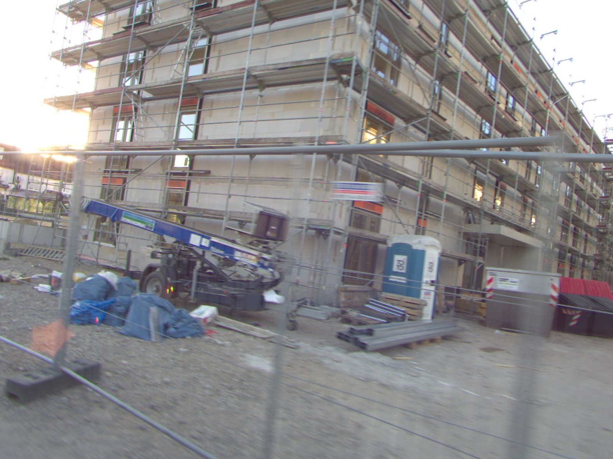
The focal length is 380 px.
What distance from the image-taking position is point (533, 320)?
10594 mm

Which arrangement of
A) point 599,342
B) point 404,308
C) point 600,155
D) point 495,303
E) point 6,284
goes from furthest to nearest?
1. point 599,342
2. point 495,303
3. point 404,308
4. point 6,284
5. point 600,155

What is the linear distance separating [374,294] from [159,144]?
824 cm

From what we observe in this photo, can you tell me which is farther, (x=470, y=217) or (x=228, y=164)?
(x=470, y=217)

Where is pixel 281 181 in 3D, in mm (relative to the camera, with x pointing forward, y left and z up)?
(11184, 736, 1368)

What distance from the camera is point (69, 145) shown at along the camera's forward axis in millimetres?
15018

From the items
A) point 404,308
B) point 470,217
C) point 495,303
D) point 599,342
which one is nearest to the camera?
point 404,308

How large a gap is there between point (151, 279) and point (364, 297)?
6545mm

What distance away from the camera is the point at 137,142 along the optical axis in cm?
1330

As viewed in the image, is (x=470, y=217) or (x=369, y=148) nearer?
(x=369, y=148)

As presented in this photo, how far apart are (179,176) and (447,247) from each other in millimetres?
10729

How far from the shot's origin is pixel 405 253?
10.1 metres

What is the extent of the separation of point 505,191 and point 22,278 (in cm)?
1949

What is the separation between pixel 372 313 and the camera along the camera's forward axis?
9055 mm

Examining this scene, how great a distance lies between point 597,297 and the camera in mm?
14060

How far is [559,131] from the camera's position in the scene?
121 cm

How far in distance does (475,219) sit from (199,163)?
38.5 feet

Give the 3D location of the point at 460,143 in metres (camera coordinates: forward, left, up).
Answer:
(1.55, -0.63, 0.34)

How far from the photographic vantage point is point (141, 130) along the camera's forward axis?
13453 mm

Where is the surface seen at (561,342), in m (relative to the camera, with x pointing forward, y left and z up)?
(10.27, -6.97, -2.99)

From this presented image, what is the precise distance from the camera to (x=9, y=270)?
8652 mm

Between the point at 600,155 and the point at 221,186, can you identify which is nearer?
the point at 600,155

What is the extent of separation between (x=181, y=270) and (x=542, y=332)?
9.95 meters
